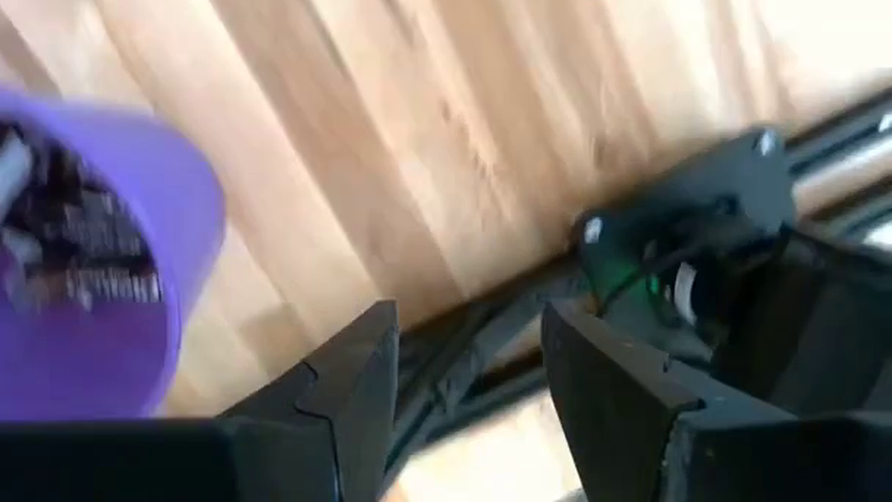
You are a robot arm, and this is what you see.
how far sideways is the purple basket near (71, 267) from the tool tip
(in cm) Left: 18.9 centimeters
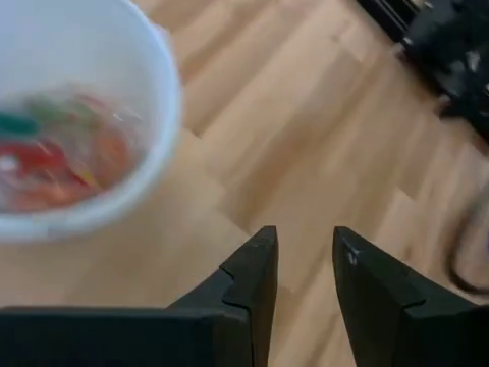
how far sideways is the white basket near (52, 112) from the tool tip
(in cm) Left: 16.5 centimeters
